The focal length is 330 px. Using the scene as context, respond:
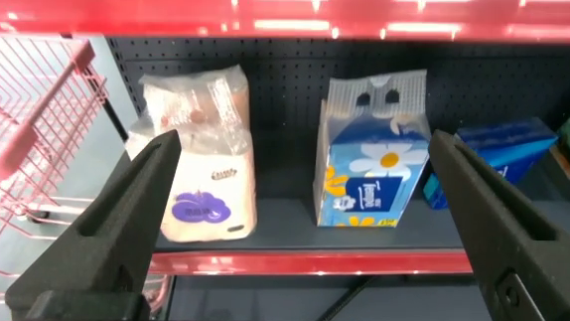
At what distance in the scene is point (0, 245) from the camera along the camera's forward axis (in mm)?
991

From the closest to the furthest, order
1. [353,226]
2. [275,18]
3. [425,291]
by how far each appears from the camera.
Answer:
[275,18]
[353,226]
[425,291]

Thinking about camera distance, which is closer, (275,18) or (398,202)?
(275,18)

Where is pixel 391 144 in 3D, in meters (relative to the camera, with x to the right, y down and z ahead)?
(0.136, -0.020, 0.416)

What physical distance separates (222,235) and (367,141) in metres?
0.269

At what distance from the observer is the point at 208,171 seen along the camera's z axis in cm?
42.3

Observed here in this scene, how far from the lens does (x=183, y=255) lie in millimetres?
518

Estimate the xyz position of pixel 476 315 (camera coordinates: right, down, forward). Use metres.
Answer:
(0.478, 0.387, 0.828)

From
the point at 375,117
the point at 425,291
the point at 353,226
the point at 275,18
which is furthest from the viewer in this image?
the point at 425,291

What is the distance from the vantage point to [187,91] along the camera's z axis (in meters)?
0.399

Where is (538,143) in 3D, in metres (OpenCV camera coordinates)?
(0.386, -0.026, 0.499)

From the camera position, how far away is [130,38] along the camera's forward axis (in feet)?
1.829

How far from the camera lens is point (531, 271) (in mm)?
74

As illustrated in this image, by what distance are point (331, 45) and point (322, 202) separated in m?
0.280

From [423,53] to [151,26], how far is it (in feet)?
1.701

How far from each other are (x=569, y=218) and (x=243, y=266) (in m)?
0.581

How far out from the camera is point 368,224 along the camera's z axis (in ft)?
1.805

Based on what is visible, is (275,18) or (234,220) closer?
(275,18)

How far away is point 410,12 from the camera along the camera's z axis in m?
0.219

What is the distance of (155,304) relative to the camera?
0.839 metres

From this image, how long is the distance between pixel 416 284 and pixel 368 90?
2.190ft

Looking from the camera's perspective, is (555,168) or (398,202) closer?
(398,202)

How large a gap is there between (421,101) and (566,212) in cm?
40.3
